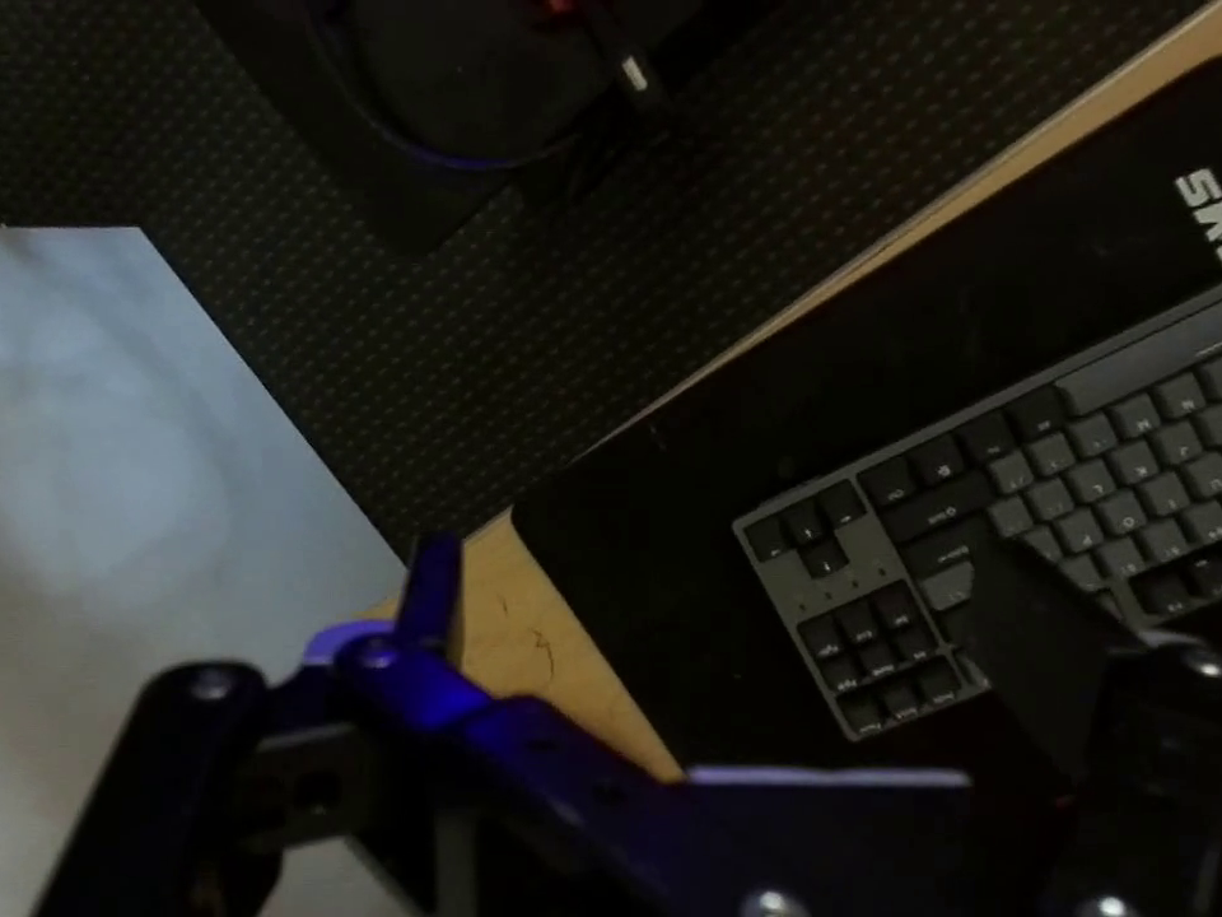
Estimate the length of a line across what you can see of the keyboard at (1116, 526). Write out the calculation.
Real size ≈ 12.9 cm
Edge pixels: (1046, 373), (1161, 625)
Size in pixels = sqrt((1161 - 1046)^2 + (625 - 373)^2) = 277 px
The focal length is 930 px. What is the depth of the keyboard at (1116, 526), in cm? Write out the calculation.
Depth = focal length * real size / size in pixels = 930 * 12.9 / 277 = 43.3 cm
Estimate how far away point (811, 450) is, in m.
0.483
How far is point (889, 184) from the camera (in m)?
1.219
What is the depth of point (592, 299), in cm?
133.2
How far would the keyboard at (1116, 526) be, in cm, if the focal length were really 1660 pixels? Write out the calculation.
Depth = focal length * real size / size in pixels = 1660 * 12.9 / 277 = 77.3 cm
